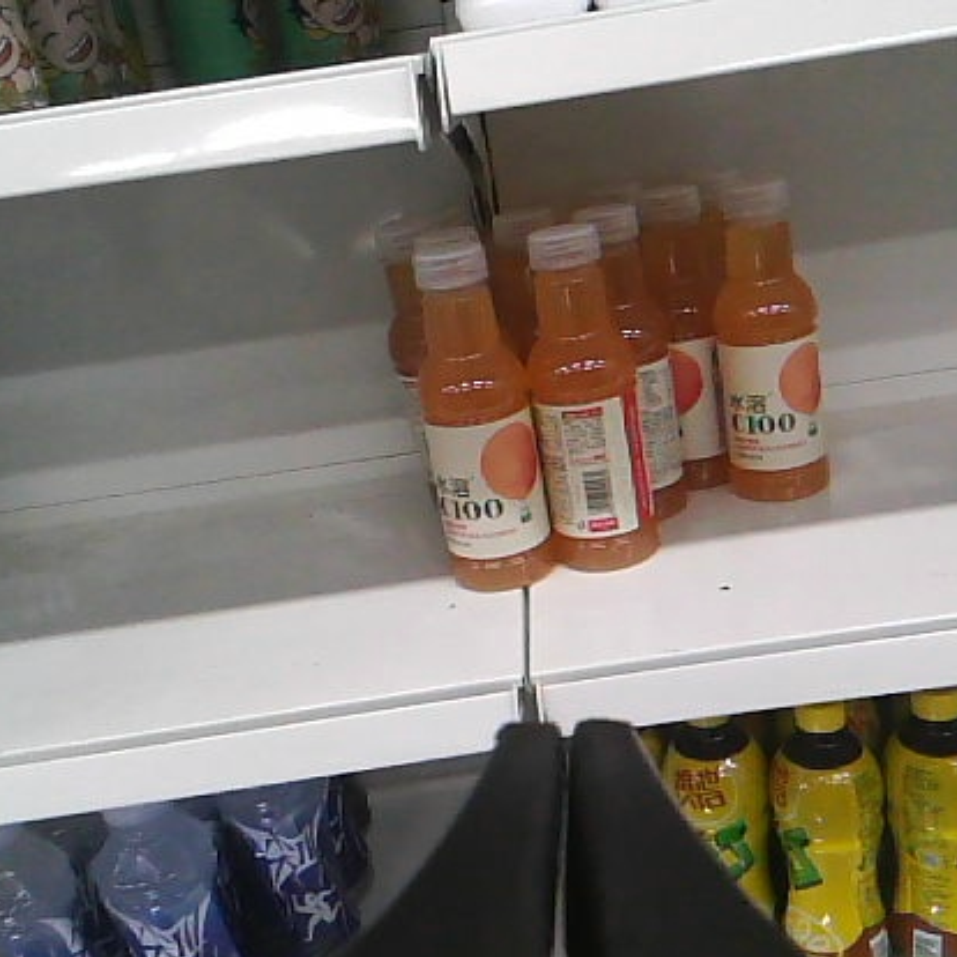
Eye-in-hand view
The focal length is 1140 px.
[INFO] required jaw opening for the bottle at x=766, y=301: 5.7 cm
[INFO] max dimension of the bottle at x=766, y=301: 19.7 cm
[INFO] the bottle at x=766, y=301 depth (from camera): 69.5 cm
